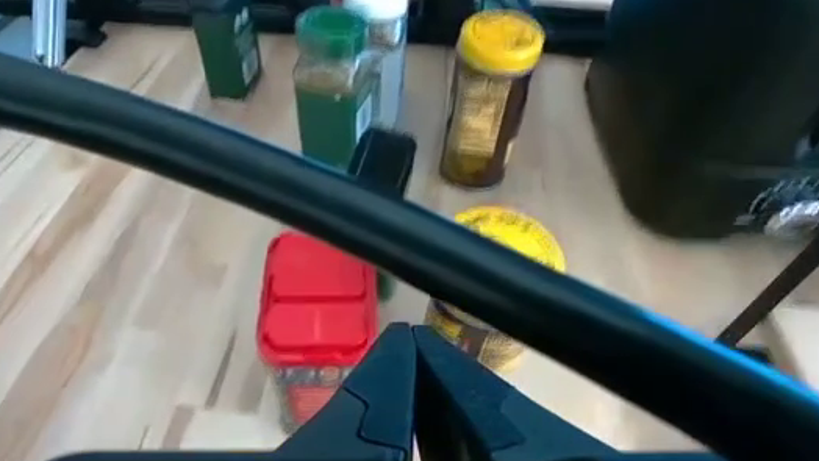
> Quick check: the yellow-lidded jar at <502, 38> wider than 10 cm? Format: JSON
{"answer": false}
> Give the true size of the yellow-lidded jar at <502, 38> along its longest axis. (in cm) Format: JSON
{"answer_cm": 11.4}
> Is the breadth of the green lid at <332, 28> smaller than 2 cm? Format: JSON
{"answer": false}
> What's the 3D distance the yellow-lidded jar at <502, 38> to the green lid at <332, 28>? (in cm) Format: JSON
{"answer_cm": 10.1}
